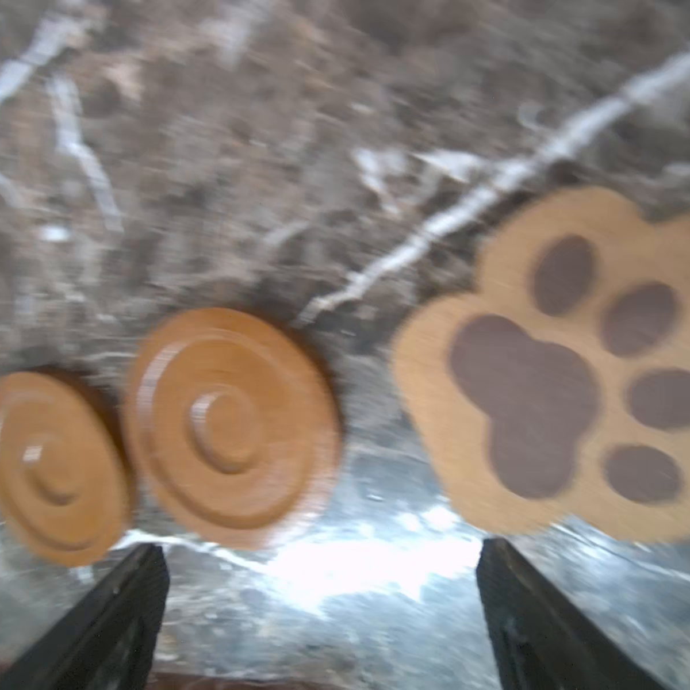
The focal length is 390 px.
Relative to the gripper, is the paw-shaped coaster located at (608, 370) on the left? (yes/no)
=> No
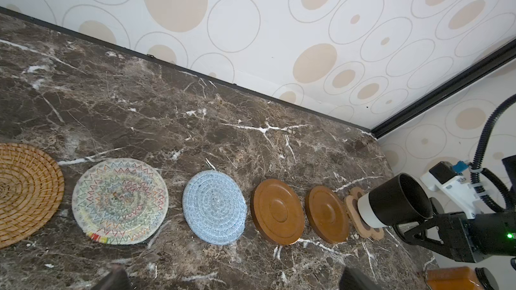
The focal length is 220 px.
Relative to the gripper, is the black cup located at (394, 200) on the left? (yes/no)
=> No
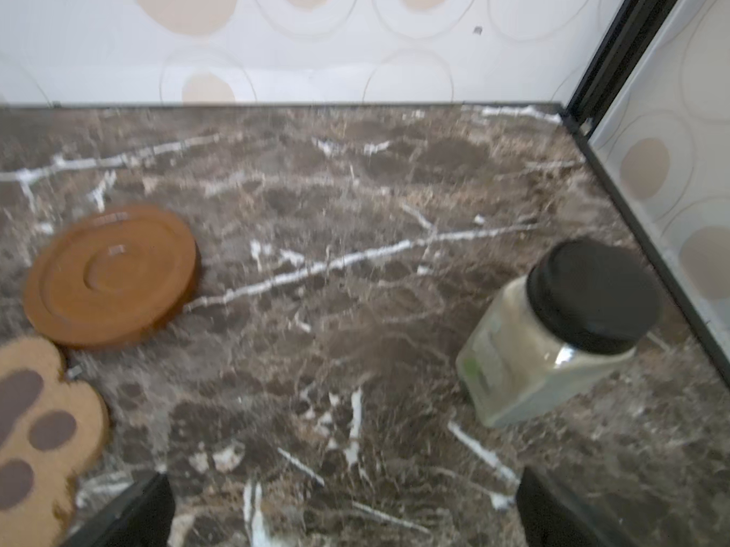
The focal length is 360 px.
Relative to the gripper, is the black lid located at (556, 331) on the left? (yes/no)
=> No
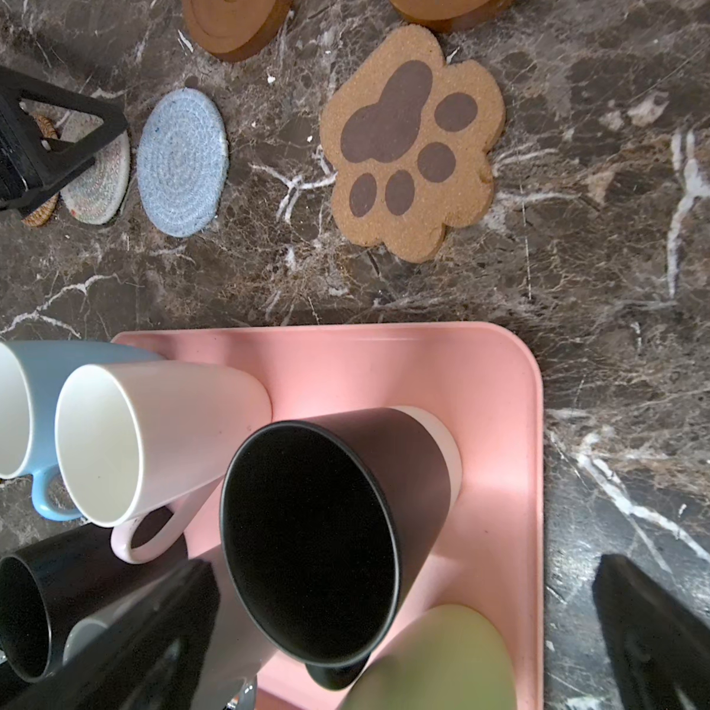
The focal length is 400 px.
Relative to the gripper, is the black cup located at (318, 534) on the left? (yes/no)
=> Yes
